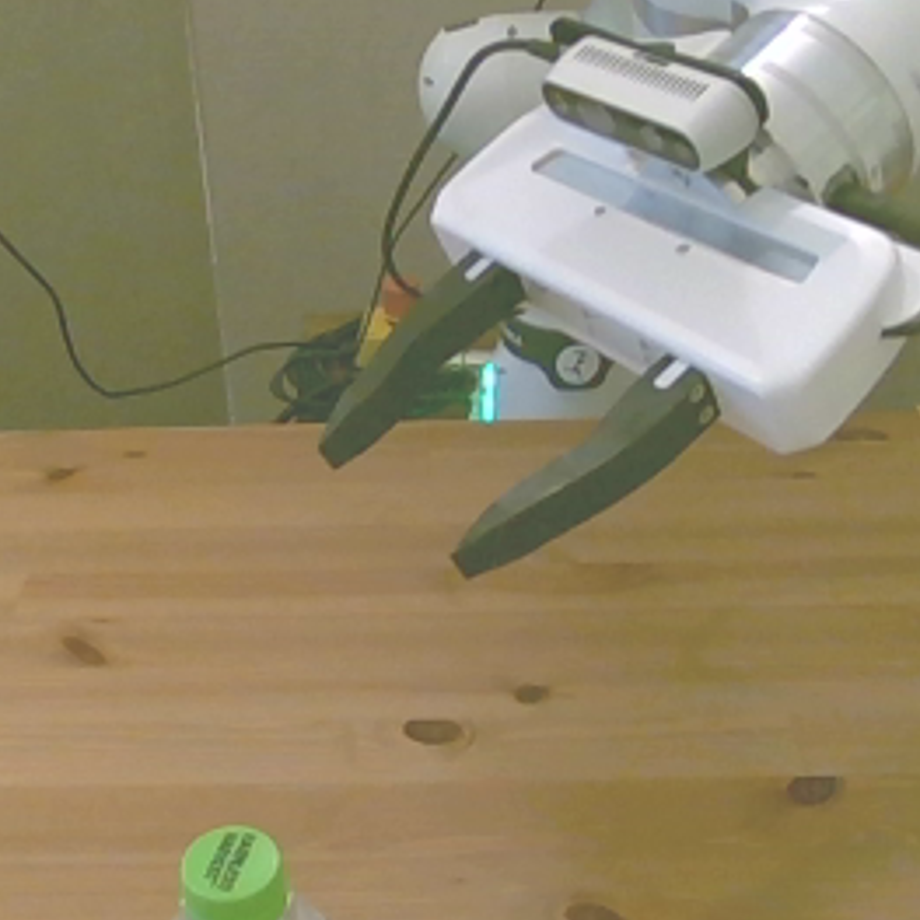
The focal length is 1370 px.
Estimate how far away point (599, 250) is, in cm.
49.6
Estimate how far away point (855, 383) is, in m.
0.44
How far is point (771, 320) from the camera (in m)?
0.44
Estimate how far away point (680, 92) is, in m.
0.49
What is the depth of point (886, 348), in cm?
44.3
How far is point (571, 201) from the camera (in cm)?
52.0
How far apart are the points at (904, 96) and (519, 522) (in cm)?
20.3
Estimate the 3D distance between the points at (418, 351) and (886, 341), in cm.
16.8
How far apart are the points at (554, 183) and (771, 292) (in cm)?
11.8
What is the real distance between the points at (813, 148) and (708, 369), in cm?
9.4
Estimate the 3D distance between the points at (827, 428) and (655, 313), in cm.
6.9
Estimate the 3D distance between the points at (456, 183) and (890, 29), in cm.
17.0
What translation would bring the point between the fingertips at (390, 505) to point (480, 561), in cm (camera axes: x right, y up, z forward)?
3.0, -1.9, -3.3
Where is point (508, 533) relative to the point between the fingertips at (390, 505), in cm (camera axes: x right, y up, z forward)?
3.9, -1.0, -3.5
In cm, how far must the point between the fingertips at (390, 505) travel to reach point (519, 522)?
5.6
